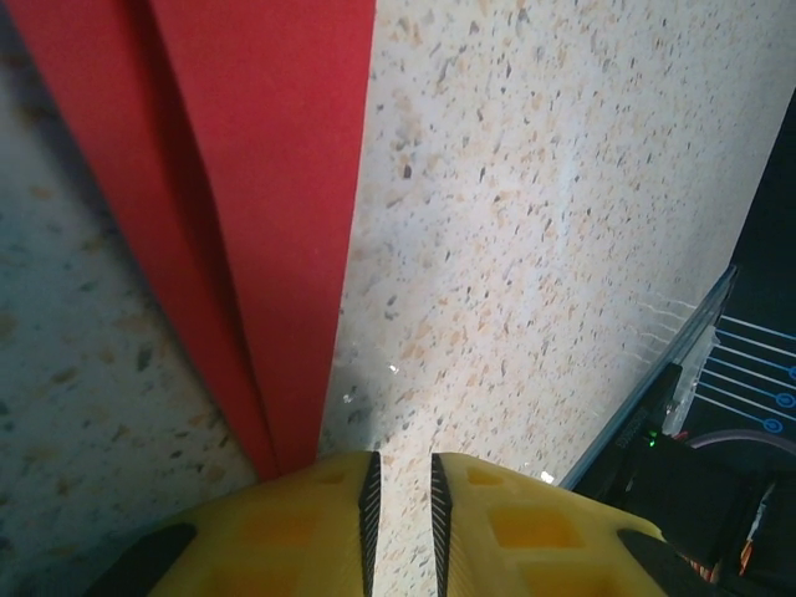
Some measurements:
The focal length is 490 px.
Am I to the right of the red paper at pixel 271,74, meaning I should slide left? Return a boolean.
True
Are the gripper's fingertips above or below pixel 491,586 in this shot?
Above
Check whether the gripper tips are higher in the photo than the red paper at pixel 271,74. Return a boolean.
False
